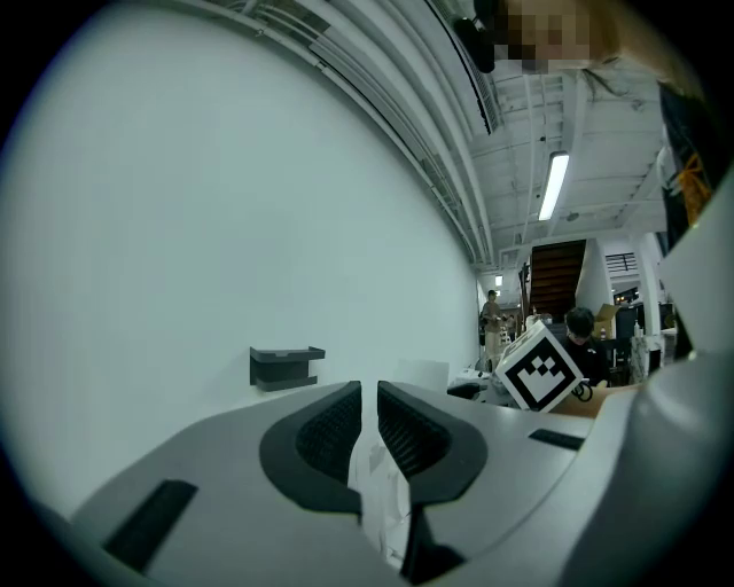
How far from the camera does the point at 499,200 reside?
1949mm

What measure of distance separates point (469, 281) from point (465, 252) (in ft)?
1.86

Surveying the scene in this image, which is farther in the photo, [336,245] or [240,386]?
[336,245]

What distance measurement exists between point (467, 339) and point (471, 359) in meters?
0.67

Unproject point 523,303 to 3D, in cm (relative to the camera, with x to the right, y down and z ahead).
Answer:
(407.8, 24.9, 367.6)

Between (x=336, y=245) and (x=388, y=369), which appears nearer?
(x=336, y=245)

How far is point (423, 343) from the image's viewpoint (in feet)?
3.79

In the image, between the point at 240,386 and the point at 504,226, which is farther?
the point at 504,226

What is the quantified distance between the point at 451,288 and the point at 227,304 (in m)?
2.02

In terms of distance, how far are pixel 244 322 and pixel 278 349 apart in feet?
0.38

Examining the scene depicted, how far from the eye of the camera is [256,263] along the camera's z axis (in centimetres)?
40.9

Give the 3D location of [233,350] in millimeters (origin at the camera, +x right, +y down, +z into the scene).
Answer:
(-325, 136, 343)

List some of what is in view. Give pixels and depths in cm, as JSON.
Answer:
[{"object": "holder", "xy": [288, 367], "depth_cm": 41.6}]

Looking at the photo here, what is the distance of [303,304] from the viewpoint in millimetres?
510

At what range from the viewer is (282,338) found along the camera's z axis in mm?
447

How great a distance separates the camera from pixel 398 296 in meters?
0.95

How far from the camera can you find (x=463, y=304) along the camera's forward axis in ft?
8.02

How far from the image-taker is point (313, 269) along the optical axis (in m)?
0.55
